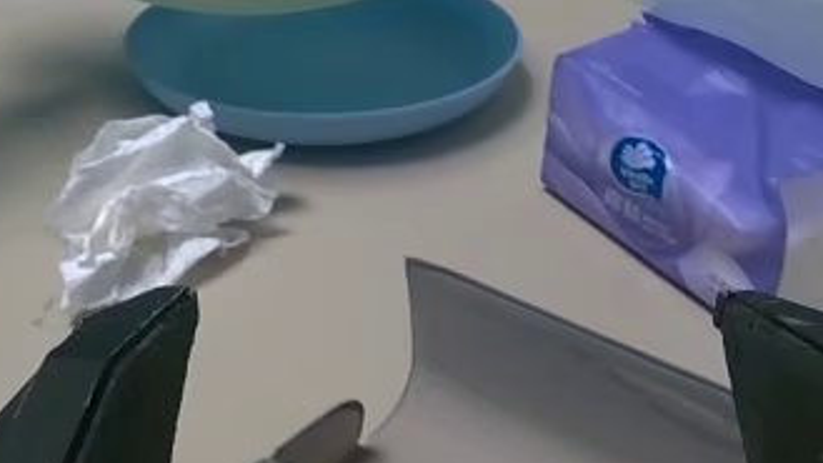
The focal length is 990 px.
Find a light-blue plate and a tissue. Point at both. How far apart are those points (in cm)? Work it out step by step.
Light-blue plate: pixel (393, 63), depth ≈ 49.6 cm
Tissue: pixel (153, 198), depth ≈ 33.6 cm
Gap in the image plane ≈ 11.5 cm
Depth gap = 49.6 - 33.6 = 16.0 cm
Distance = √(gap in the image plane² + depth gap²) = √(11.5² + 16.0²) = 19.7 cm
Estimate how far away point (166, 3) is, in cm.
39.4
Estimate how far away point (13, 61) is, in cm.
50.4
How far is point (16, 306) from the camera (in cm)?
33.0
